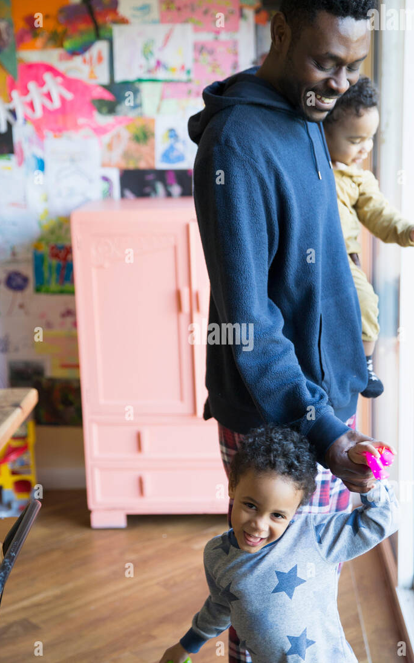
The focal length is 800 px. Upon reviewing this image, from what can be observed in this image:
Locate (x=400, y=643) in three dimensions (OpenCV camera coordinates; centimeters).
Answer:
(58, 93, 236)

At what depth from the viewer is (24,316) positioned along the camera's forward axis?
3612mm

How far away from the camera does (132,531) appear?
10.7ft

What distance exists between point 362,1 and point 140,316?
6.77 feet

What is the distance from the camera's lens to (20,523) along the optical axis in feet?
4.86

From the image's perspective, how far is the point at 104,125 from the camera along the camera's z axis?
3440 mm

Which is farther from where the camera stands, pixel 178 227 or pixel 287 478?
pixel 178 227

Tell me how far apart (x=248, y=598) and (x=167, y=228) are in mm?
1915

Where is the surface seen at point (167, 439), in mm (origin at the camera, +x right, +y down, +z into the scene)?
(-159, 436, 3217)

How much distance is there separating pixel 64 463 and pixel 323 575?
2.54 m

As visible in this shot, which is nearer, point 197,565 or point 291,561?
point 291,561

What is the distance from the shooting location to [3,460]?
343 cm

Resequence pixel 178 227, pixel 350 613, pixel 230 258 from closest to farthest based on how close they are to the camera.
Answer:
pixel 230 258
pixel 350 613
pixel 178 227

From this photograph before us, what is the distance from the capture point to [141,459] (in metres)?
3.24

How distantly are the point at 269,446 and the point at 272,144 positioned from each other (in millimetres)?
466

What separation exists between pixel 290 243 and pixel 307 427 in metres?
0.29

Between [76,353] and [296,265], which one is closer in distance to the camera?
[296,265]

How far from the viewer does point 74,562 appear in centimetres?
302

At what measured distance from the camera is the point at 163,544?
123 inches

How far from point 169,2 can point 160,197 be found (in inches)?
30.8

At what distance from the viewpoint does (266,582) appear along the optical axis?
132 cm

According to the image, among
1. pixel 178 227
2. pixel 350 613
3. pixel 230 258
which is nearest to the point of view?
pixel 230 258

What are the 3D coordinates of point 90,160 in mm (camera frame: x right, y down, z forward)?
(-496, -729, 3465)
